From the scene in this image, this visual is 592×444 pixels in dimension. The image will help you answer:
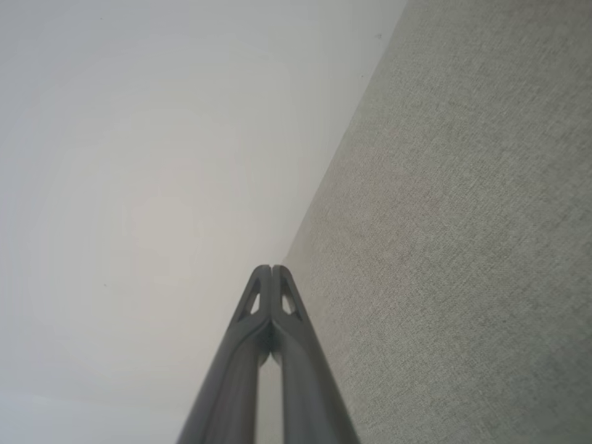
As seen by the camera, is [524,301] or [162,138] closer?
[524,301]

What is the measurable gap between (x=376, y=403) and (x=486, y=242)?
0.412 ft

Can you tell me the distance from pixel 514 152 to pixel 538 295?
0.229ft

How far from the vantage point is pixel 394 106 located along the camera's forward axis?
273 millimetres

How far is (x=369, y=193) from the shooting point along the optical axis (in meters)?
0.273

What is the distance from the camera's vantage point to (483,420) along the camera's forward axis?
0.473 feet

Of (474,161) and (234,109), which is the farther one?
(234,109)

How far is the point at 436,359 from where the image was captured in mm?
172

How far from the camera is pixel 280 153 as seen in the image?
0.533 meters

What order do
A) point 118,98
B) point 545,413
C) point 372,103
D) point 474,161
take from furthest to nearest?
point 118,98 > point 372,103 > point 474,161 > point 545,413

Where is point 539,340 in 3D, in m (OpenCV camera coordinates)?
(0.100, 0.049, 0.131)

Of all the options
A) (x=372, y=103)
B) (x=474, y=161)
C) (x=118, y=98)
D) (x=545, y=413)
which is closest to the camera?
(x=545, y=413)

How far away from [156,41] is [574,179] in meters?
0.485

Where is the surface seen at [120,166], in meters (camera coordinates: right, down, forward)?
(-0.292, -0.092, 0.478)

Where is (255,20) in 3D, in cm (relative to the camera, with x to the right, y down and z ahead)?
(-5.9, -29.7, 43.7)

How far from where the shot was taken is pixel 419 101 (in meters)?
0.241

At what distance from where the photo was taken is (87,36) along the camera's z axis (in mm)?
384

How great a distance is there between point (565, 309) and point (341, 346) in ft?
0.525

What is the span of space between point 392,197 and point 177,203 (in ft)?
1.342

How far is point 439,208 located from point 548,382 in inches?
3.98

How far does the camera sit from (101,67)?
406 millimetres

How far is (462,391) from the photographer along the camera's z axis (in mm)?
156

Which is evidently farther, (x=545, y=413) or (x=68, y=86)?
(x=68, y=86)
